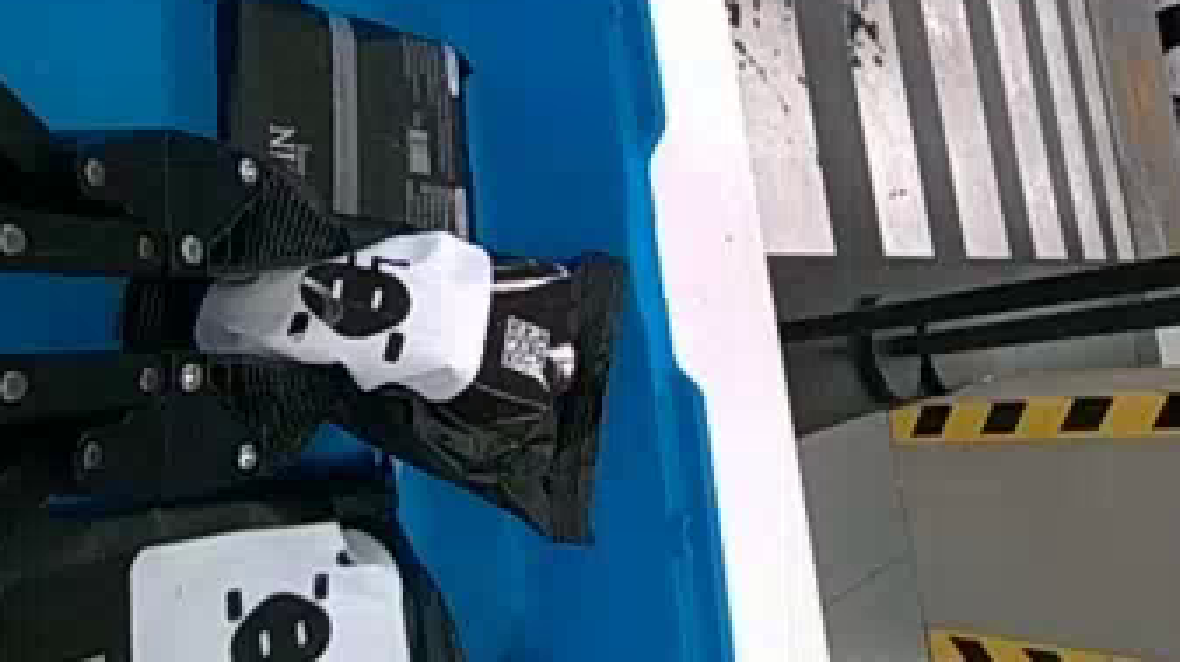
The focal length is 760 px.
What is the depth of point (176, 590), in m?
0.178
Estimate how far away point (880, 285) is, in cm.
226.7
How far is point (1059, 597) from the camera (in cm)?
185.9
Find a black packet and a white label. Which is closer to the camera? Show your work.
Black packet: pixel (337, 89), depth ≈ 24.1 cm
White label: pixel (264, 607), depth ≈ 18.9 cm
Depths: 18.9 < 24.1
Closer to the camera: white label
